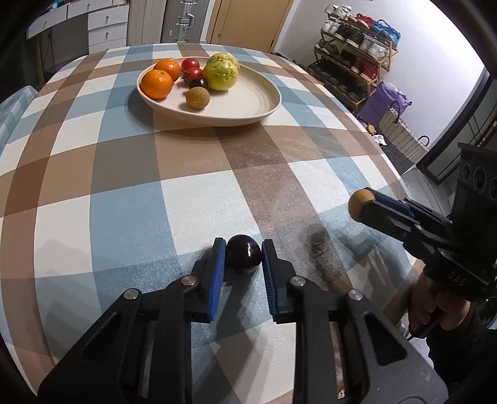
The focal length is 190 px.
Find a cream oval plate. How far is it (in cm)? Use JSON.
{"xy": [248, 102], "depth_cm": 25.0}
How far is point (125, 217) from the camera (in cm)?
12.5
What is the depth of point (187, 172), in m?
0.163
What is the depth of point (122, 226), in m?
0.121
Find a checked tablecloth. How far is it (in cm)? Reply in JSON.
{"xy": [124, 192], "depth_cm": 13.5}
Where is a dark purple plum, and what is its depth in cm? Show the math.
Position in the image: (243, 253)
Edges: (243, 273), (244, 234)
Size in pixels = √((244 - 243)² + (273 - 234)²) = 39 px
Real size ≈ 2.5 cm
Depth = focal length × real size / size in pixels = 190 × 2.5 / 39 = 12.2 cm
